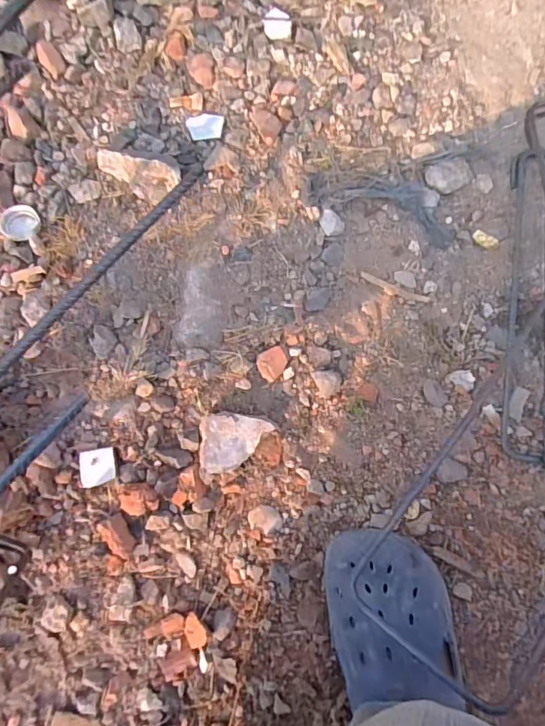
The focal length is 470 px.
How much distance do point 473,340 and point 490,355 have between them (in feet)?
0.080

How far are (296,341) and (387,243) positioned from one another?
159 millimetres

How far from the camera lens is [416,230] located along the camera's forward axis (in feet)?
1.784

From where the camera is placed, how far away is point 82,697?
18.06 inches

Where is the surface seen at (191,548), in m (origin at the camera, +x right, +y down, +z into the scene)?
(-0.084, 0.192, 0.484)

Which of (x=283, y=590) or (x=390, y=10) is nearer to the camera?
(x=283, y=590)

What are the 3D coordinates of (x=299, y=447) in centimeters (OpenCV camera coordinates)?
(2.9, 9.1, 50.3)

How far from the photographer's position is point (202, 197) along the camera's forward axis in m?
0.533

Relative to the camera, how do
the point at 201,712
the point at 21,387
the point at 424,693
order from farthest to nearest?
the point at 21,387
the point at 201,712
the point at 424,693

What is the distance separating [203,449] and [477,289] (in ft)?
1.160

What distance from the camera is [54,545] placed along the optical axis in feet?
1.564

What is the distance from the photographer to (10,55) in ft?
1.736

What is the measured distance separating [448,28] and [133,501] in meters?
0.663

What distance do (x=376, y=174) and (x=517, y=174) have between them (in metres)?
0.163

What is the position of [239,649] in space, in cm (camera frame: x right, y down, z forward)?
(-3.3, 28.4, 46.4)

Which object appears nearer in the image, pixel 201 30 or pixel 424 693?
pixel 424 693

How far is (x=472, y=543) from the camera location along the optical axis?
485 mm

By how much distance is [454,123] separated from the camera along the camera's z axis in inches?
21.75

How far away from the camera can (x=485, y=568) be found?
47.8 cm

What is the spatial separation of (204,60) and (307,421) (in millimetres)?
433

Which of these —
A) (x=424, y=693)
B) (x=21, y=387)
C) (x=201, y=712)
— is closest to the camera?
(x=424, y=693)

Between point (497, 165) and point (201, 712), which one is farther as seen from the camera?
point (497, 165)

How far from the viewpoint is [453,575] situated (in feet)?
1.569
